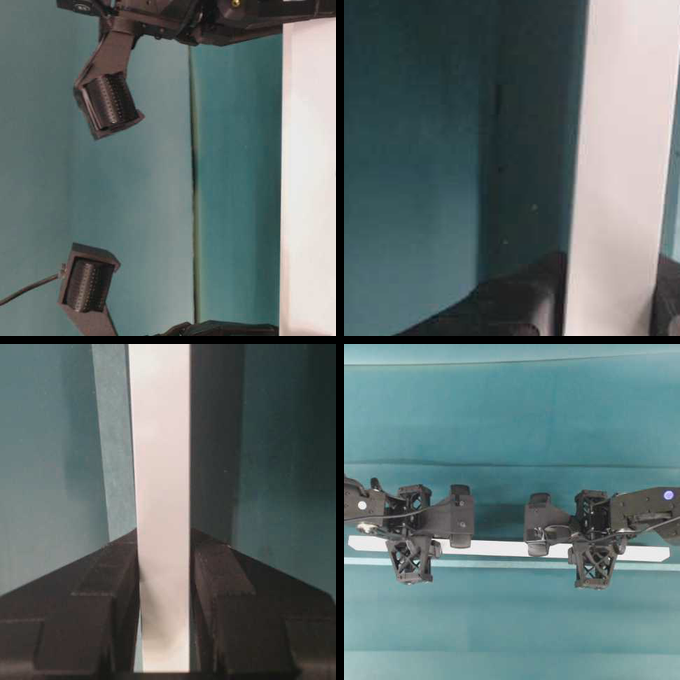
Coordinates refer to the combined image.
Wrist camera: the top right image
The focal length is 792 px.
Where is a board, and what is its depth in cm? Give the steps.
Position in the image: (630, 131)
Opposite edges: (572, 221), (661, 228)
Apparent size = sqrt((661 - 572)^2 + (228 - 221)^2) = 89 px
True size ≈ 1.4 cm
Distance = focal length * true size / apparent size = 792 * 1.4 / 89 = 12.5 cm
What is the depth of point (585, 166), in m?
0.119
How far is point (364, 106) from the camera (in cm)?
15.9
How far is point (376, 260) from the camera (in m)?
0.170
